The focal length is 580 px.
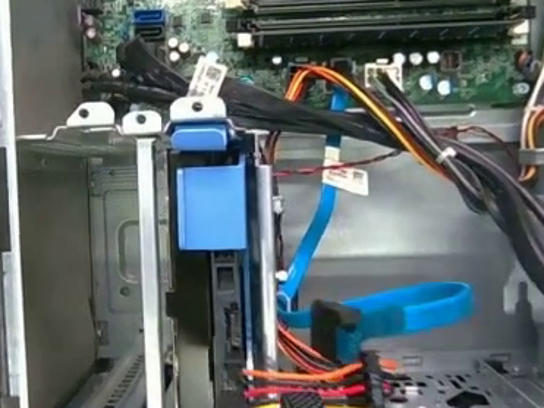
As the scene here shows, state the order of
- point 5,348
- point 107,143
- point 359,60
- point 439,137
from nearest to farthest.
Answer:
point 5,348, point 107,143, point 439,137, point 359,60

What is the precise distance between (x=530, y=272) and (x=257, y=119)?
0.417 feet

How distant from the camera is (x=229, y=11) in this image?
1.005 feet

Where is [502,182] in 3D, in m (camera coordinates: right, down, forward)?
(0.099, -0.009, 0.258)

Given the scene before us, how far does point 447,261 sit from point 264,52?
0.524 feet

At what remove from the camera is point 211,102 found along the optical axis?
0.180m

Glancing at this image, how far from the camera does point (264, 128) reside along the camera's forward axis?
0.266 m

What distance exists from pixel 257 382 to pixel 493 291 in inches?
8.05

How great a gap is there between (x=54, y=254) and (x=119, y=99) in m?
0.090

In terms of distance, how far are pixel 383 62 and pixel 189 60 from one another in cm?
10.4

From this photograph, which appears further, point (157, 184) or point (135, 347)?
point (135, 347)

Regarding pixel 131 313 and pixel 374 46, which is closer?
pixel 374 46

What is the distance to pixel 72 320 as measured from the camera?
28.5 cm

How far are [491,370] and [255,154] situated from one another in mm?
201

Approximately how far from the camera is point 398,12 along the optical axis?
0.317 metres

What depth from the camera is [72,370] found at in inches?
10.91

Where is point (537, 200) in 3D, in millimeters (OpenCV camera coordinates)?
(113, -2, 256)

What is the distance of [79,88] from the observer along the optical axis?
0.304m

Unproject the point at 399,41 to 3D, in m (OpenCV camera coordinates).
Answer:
(0.068, -0.087, 0.317)

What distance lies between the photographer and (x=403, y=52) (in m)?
0.318

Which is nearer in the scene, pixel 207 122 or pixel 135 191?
pixel 207 122

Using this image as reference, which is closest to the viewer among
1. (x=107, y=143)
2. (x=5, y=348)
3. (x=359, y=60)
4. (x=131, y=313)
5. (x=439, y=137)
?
(x=5, y=348)

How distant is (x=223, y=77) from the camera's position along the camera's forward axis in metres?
0.248
